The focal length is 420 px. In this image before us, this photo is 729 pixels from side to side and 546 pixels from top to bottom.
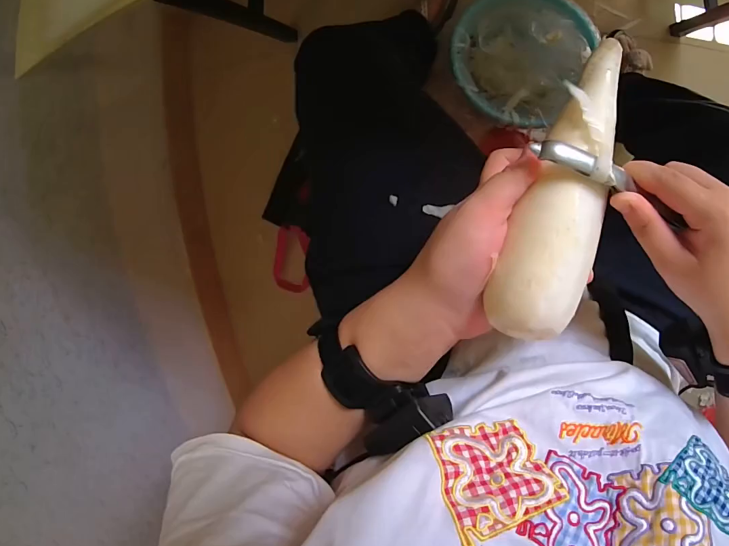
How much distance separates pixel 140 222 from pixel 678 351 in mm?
986

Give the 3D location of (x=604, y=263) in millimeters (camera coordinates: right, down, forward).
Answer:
(245, -10, 376)

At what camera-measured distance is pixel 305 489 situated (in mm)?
246

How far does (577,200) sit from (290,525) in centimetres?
24.6

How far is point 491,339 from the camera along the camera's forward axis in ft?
0.977

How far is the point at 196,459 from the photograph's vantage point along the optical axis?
0.249 m

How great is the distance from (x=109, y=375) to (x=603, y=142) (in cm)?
96.4

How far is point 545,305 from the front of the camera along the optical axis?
0.203 m

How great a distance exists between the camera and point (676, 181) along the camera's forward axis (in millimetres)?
188

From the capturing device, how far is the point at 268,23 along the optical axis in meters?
0.733

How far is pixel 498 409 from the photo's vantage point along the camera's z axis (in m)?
0.243

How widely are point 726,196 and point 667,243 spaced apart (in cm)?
5.0

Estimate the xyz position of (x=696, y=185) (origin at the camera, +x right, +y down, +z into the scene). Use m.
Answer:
(0.191, -0.053, 0.181)

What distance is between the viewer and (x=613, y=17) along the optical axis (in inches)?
27.49

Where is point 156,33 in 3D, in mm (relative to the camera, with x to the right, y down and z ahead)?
(-529, -562, 790)

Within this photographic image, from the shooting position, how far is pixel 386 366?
0.267m

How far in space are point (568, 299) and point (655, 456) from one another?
0.369 feet

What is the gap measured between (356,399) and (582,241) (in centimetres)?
17.6
